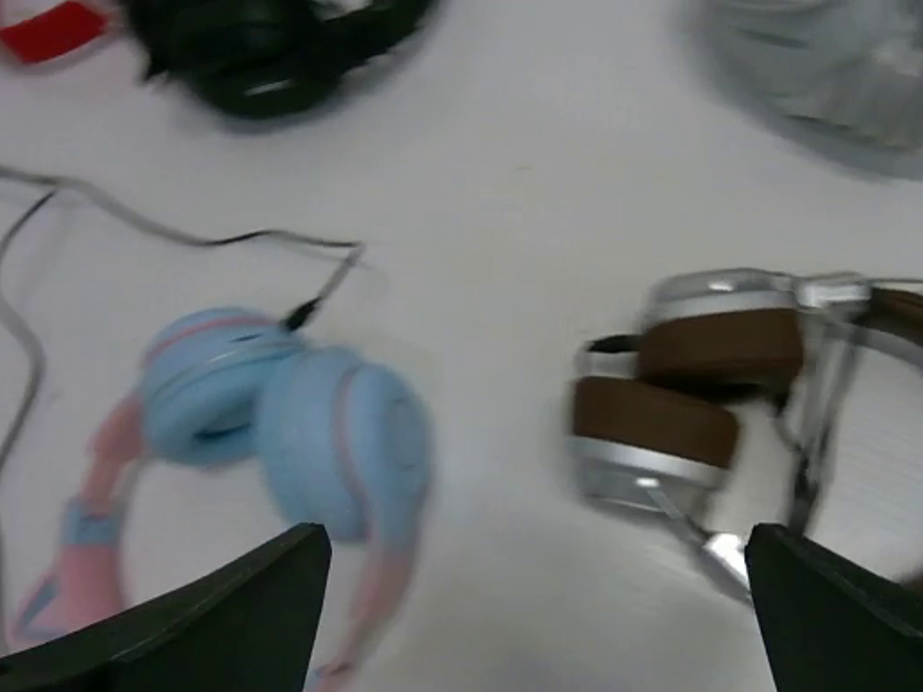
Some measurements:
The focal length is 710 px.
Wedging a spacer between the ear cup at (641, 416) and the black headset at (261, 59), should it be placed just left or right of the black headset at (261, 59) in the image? Right
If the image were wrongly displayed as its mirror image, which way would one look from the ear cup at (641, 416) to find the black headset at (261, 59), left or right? Right
